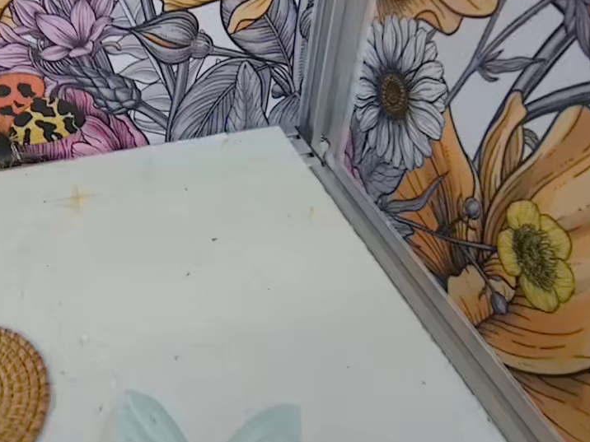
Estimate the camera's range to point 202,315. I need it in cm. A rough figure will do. approximately 37 cm
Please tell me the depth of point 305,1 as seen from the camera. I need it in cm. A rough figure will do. approximately 51 cm
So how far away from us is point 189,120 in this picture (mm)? approximately 530 mm
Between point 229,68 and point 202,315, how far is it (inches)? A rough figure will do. approximately 10 in
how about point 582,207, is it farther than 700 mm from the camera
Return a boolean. false
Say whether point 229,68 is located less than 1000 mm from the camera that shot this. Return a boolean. true
